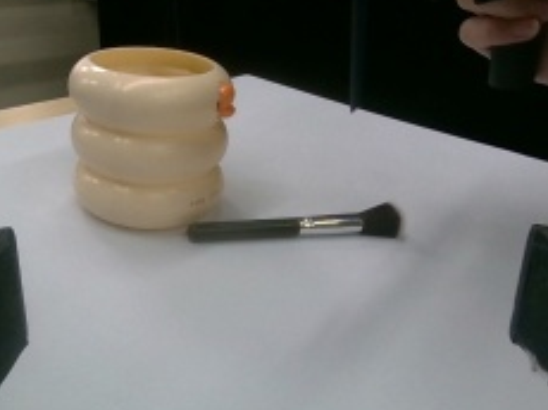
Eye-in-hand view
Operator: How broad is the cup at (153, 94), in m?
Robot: Just about 0.10 m.
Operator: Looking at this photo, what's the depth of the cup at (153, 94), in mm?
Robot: 289 mm from the camera.
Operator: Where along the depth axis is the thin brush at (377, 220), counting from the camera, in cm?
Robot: Roughly 35 cm from the viewpoint.
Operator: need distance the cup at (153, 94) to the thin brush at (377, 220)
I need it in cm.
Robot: It's about 17 cm.
